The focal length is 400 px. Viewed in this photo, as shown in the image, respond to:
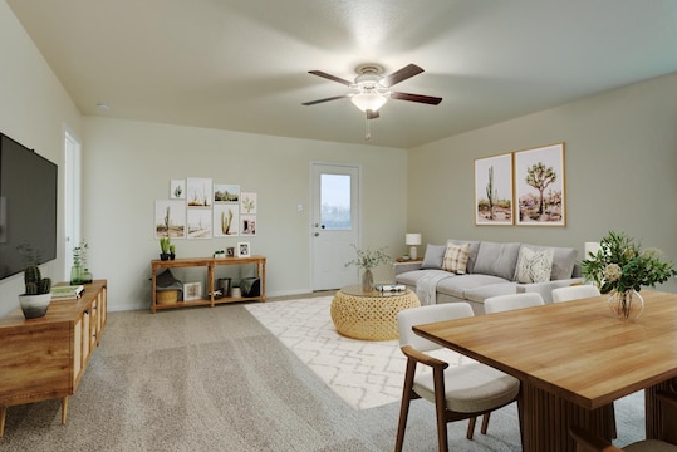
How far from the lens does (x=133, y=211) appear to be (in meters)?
5.52

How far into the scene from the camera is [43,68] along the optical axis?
344 cm

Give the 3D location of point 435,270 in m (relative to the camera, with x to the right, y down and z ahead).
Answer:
(1.39, 0.63, 5.58)

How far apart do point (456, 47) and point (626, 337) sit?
7.87 ft

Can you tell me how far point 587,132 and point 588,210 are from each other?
0.87 meters

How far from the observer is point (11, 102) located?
9.01 feet

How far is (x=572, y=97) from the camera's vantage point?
4.23 m

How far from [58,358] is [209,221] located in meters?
3.61

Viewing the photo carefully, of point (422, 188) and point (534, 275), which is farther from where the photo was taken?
point (422, 188)

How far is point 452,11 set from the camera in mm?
2540

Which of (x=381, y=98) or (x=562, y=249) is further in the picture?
(x=562, y=249)

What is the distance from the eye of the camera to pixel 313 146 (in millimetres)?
6577

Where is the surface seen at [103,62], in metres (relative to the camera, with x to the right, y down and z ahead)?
(-2.01, -1.41, 3.50)

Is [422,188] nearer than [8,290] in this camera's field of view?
No

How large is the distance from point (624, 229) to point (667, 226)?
40cm

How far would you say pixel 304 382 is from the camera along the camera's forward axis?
9.65 ft

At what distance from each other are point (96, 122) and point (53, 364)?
394 centimetres

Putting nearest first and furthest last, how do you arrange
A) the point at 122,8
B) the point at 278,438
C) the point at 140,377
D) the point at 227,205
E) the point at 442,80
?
the point at 278,438, the point at 122,8, the point at 140,377, the point at 442,80, the point at 227,205

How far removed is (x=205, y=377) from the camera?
10.1 feet

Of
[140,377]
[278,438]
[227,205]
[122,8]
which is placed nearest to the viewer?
[278,438]

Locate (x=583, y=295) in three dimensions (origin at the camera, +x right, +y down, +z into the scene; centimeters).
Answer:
(160, 45, 250)

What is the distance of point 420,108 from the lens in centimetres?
469

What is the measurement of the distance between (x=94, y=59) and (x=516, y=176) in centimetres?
478
